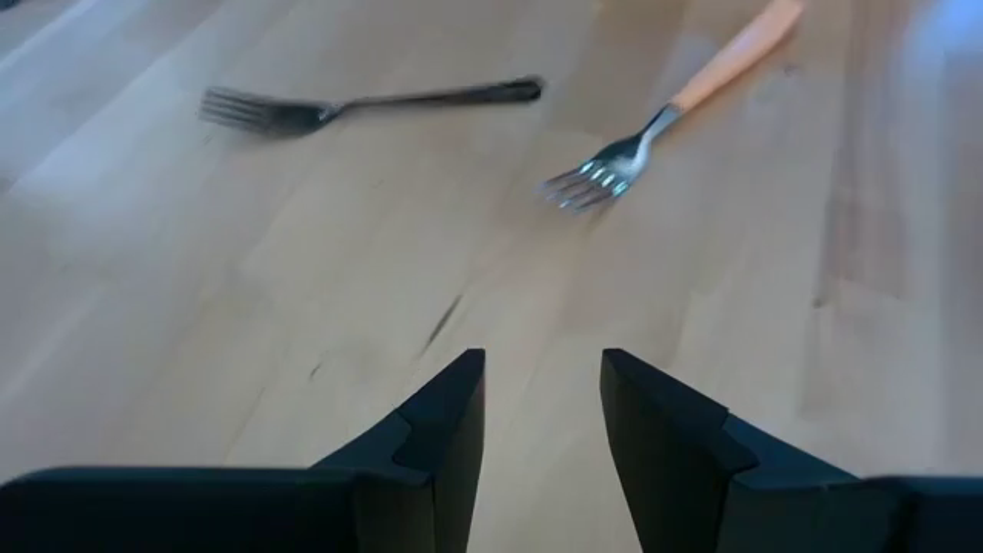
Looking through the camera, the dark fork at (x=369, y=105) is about 10.5 in away.
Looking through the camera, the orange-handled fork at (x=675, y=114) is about 9.8 in away.
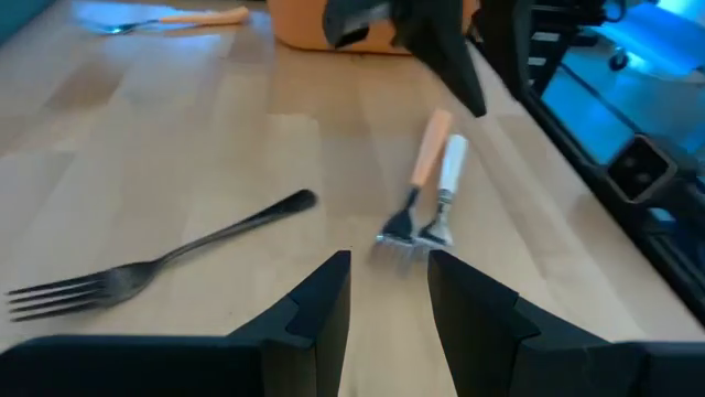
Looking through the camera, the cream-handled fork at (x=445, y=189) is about 11.1 in away.
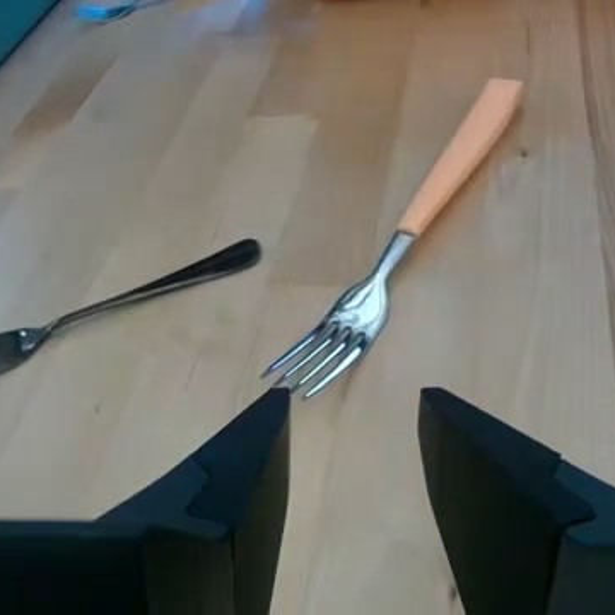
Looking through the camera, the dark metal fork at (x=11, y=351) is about 10.3 in away.
